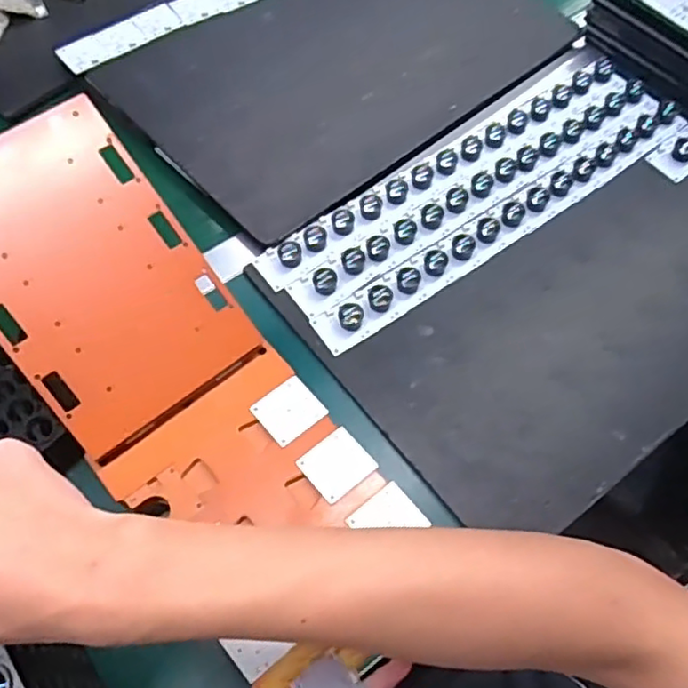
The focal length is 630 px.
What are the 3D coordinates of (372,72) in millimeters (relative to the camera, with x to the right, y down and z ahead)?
(32, -298, 732)

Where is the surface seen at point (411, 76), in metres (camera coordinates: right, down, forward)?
(0.075, -0.294, 0.730)

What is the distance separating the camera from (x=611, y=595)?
0.28 metres

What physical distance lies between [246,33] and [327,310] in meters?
0.38

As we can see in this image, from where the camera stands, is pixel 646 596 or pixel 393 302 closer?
pixel 646 596

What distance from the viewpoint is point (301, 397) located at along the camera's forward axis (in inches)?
19.96

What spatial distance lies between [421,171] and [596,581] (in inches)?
18.52

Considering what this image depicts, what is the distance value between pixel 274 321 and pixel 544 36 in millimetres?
480

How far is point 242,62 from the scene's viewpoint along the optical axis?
2.420ft

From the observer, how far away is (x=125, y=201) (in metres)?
0.50

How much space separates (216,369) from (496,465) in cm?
24.3

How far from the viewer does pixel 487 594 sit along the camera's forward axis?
0.861 ft

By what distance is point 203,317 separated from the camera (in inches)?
19.92

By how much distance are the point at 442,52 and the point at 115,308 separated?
1.611ft

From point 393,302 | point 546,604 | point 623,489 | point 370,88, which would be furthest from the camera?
point 623,489

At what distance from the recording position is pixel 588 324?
0.58 metres

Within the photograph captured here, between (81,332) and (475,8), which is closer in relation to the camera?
(81,332)

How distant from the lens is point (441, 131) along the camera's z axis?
679mm

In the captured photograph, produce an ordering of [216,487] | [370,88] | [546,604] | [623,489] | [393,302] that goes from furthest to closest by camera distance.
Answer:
[623,489]
[370,88]
[393,302]
[216,487]
[546,604]

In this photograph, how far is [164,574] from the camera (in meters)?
0.26

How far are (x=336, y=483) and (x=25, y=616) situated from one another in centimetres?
25.0

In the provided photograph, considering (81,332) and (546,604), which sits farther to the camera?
(81,332)

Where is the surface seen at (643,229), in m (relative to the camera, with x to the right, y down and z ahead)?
(0.298, -0.111, 0.634)
